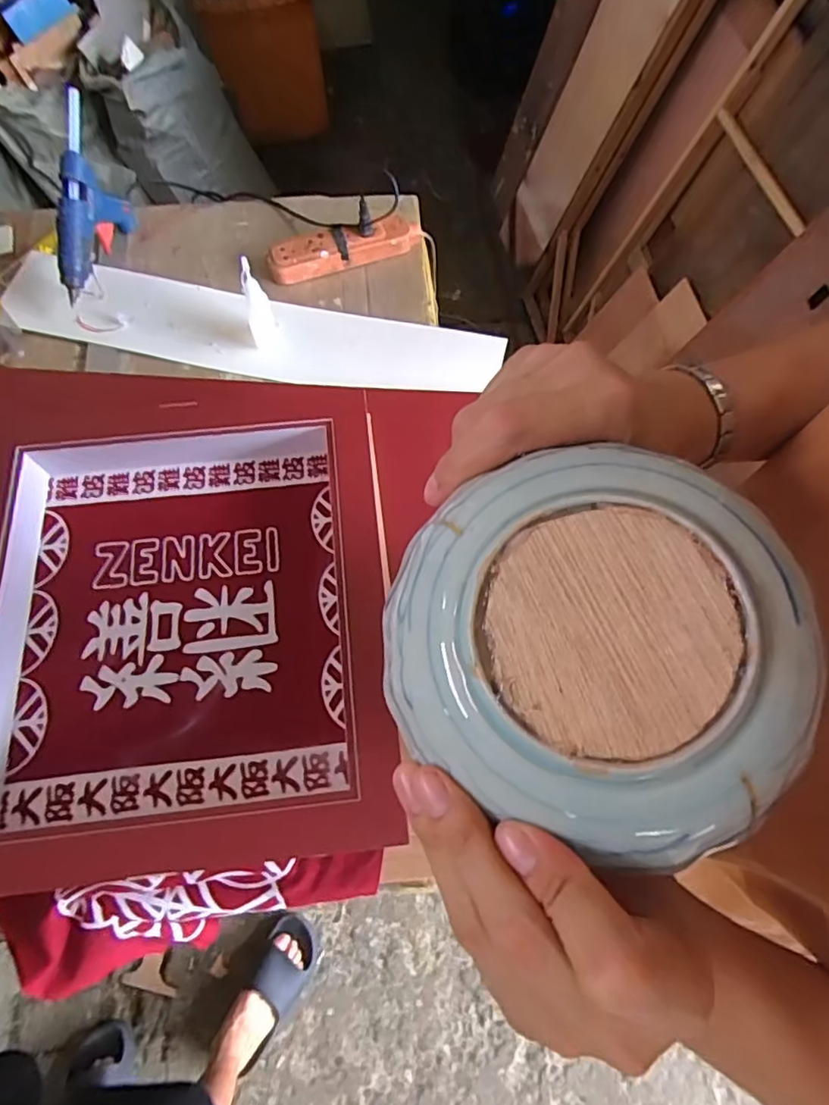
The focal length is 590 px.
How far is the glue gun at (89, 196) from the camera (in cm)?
73.9
